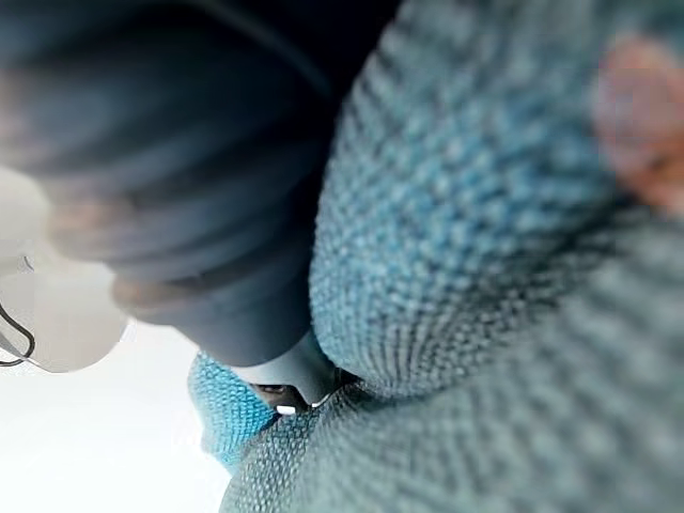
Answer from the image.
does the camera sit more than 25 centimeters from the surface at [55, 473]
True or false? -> true
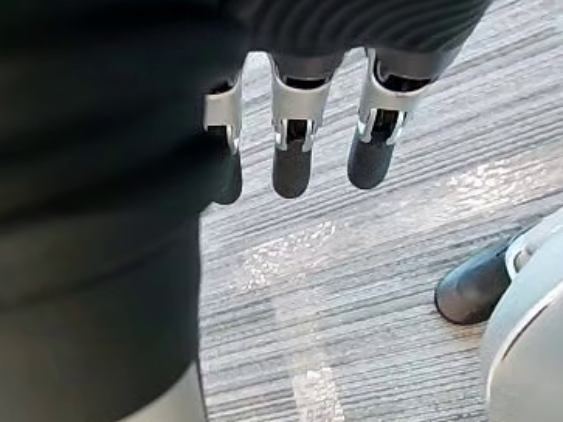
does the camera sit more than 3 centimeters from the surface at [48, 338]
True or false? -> true
